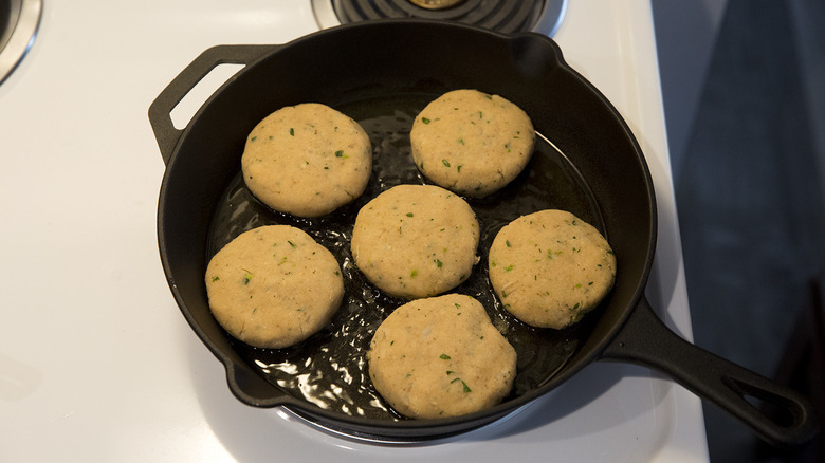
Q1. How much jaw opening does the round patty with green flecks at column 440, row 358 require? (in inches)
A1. Approximately 3.5 inches

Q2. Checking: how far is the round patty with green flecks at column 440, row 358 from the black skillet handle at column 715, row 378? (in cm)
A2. Approximately 15.9 centimeters

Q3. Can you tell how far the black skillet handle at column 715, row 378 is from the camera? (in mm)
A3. Approximately 539 millimeters

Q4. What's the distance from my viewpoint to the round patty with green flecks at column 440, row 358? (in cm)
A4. Approximately 59.5 centimeters

